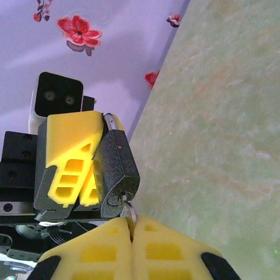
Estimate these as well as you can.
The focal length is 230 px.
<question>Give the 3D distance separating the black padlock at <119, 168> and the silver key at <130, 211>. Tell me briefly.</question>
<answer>Estimated: 17 millimeters.</answer>
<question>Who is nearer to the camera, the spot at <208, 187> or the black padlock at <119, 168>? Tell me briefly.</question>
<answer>Should be the black padlock at <119, 168>.</answer>
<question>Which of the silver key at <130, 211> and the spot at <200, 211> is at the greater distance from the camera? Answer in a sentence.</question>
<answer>The spot at <200, 211>, it's more distant.</answer>
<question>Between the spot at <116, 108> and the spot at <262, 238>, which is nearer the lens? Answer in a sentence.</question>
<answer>The closer one is the spot at <262, 238>.</answer>
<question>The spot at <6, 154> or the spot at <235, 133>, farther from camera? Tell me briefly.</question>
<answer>Looks like the spot at <235, 133>.</answer>
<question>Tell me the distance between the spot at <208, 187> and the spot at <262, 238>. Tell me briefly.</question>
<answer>Straight line: 91 millimeters.</answer>
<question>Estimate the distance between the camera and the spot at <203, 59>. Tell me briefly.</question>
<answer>Somewhere near 418 millimeters.</answer>
